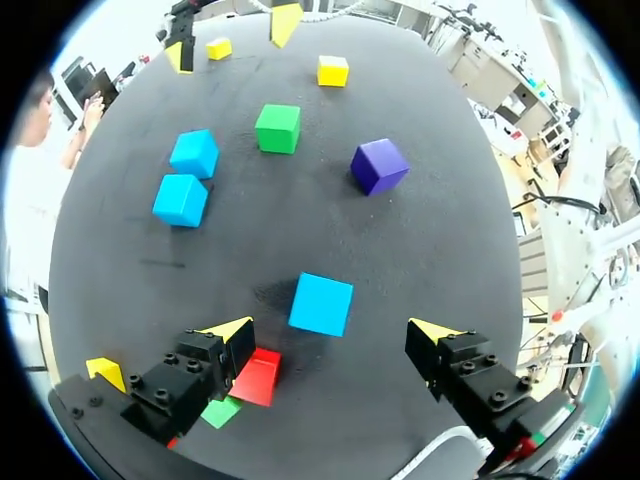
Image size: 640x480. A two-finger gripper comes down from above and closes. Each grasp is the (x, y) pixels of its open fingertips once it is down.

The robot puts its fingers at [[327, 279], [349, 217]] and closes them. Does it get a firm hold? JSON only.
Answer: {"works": false, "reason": "finger_hits_object"}

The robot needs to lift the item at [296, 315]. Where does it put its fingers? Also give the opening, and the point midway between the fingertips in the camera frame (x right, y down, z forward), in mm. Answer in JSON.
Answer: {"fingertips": [[279, 293], [357, 312]], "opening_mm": 53, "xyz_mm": [-7, 39, 133]}

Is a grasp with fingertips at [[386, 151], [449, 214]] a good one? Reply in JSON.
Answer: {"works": false, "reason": "slips"}

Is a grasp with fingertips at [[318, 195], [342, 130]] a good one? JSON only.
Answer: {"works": false, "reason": "misses"}

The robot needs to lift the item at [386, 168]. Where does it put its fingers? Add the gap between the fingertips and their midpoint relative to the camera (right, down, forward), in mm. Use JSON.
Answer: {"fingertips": [[343, 142], [411, 205]], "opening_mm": 79, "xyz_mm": [39, -60, 163]}

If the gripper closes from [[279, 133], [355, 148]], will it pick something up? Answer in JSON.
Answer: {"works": false, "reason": "finger_hits_object"}

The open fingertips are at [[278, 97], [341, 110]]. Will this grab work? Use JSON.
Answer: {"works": false, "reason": "misses"}

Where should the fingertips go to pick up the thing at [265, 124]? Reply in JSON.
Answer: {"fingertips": [[250, 134], [310, 138]]}

